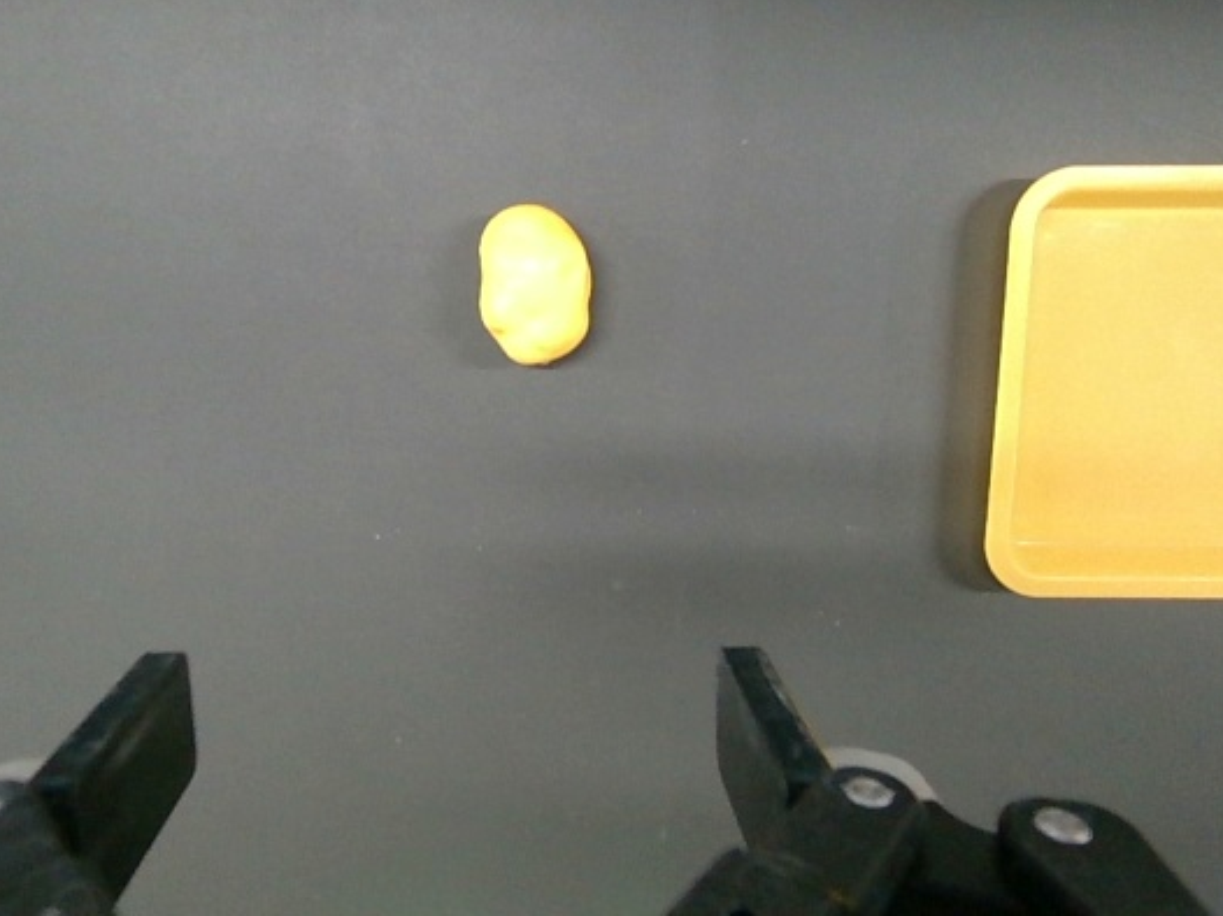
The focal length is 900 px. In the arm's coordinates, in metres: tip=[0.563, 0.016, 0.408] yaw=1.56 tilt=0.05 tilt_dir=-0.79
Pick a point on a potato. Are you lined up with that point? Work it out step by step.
Potato: pixel (535, 263)
Going straight down, the gripper lands at: (521, 385)
Offset right in the picture ≈ 0.011 m
Offset up in the picture ≈ 0.077 m
Picture right, in the arm's axes = (cos(yaw), sin(yaw)) = (cos(1.56), sin(1.56)) = (0.011, 1.000)
Picture up, in the arm's axes = (-sin(yaw), cos(yaw)) = (-1.000, 0.011)
Move = offset right × picture right + offset up × picture up = 0.011 × (0.011, 1.000) + 0.077 × (-1.000, 0.011) = (-0.077, 0.012) m
Target = tip + move = (0.563, 0.016) + (-0.077, 0.012) = (0.486, 0.028) m
Length of the move = √((-0.077)² + 0.012²) = 0.078 m
Lined up (within 0.02 m)? 0.078 ≥ 0.02, so no
